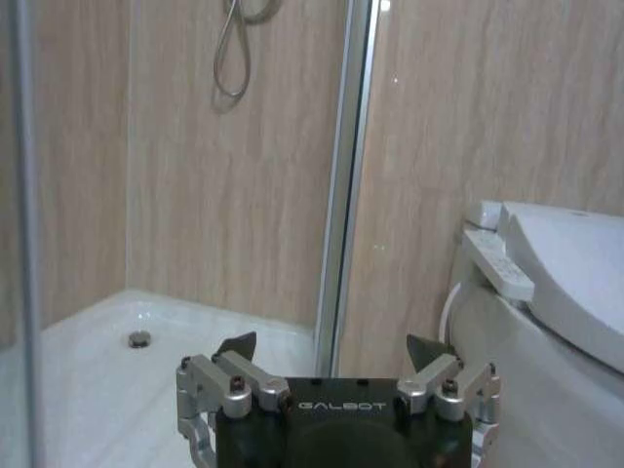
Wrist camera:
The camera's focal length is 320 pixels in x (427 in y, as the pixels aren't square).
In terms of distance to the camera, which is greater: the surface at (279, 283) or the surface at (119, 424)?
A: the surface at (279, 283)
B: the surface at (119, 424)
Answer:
A
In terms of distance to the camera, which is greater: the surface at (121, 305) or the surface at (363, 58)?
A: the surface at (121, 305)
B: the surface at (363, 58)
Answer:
A
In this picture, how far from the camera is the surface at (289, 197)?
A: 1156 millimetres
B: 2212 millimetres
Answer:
A
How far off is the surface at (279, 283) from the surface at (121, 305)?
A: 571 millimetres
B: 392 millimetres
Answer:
A
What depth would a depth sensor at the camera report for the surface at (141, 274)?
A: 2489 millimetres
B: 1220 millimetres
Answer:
B
